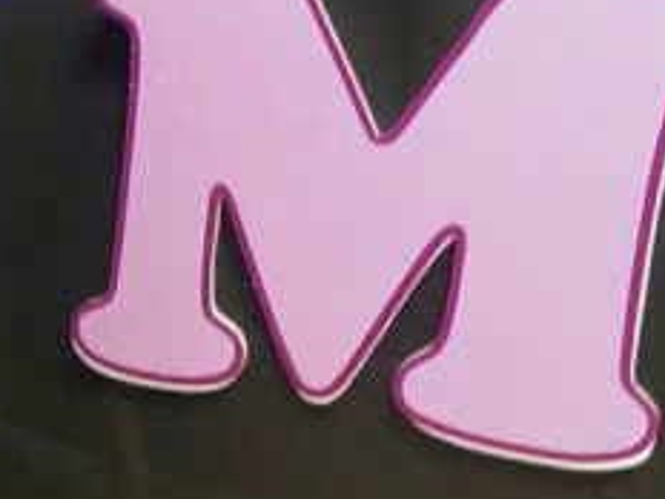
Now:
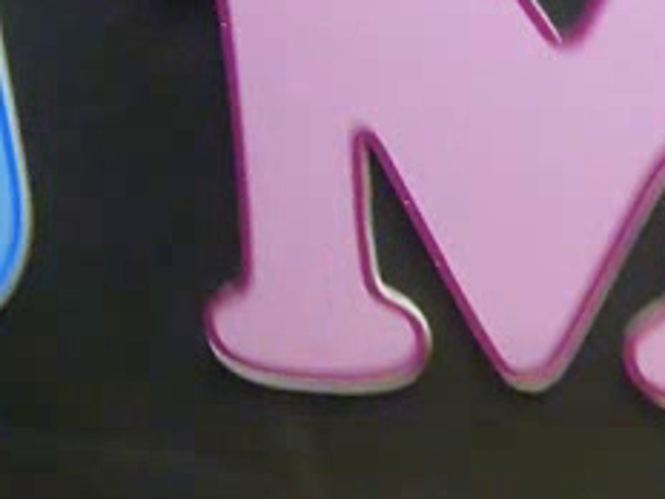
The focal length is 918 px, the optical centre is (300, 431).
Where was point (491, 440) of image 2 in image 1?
[282, 444]
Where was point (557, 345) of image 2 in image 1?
[342, 371]
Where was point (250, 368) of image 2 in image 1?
[100, 363]
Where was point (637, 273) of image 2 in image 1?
[410, 322]
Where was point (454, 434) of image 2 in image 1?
[253, 436]
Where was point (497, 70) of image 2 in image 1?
[328, 154]
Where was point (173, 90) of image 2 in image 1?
[80, 135]
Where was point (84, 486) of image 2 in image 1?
out of view
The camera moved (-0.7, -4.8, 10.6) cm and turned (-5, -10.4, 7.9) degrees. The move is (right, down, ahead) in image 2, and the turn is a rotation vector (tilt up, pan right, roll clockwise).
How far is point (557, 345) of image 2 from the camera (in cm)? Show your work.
Match in image 1: (342, 371)
Lens distortion: too large to triangulate
Estimated depth: about 39.0 cm
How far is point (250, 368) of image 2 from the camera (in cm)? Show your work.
Match in image 1: (100, 363)
Lens distortion: too large to triangulate
Estimated depth: about 46.7 cm
